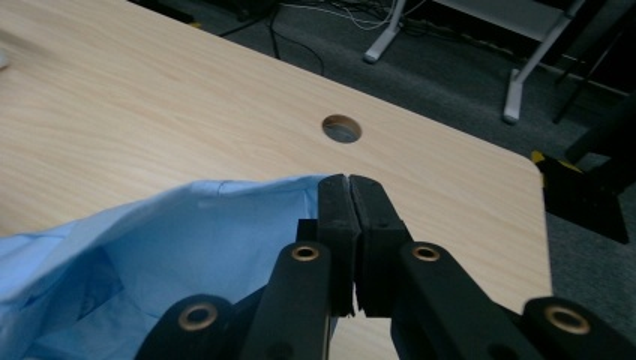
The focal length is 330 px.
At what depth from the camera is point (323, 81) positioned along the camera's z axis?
44.6cm

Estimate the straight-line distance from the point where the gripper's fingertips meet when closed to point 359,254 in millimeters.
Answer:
33

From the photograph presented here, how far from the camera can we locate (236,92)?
1.316 feet

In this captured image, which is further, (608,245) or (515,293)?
(608,245)

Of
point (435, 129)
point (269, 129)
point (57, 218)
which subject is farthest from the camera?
point (435, 129)

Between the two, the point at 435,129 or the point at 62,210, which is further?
the point at 435,129

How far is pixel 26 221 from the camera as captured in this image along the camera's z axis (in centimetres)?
26.1

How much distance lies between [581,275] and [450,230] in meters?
1.155

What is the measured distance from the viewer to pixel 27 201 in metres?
0.272

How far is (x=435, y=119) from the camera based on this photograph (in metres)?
1.484

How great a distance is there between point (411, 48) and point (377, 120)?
64.75 inches

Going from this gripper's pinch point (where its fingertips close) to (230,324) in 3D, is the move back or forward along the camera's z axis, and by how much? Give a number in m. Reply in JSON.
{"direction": "back", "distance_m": 0.055}

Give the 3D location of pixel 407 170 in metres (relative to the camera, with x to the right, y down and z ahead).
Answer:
(0.102, -0.011, 0.370)

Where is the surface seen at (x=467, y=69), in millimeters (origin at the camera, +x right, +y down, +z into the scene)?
(833, -612, 1806)

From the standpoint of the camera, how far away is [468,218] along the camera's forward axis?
34.3 cm

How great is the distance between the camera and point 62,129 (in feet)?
1.059

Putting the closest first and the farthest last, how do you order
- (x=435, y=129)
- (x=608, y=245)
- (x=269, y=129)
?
(x=269, y=129), (x=435, y=129), (x=608, y=245)

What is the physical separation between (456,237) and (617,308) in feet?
3.902

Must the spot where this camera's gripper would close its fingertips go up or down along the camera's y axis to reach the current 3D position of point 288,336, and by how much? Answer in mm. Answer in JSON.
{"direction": "down", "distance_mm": 17}

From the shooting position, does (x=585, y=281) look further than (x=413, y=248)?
Yes

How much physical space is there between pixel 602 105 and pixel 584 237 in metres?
1.043

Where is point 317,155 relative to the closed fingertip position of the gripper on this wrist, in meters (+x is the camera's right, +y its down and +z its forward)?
(-0.009, -0.033, 0.248)

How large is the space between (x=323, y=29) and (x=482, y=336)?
1.959 metres

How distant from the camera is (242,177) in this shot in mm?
323

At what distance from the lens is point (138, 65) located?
401 mm

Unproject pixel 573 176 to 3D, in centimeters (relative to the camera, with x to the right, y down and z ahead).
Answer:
(110.1, -1.5, 138.9)

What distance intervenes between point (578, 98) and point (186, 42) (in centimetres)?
216.2
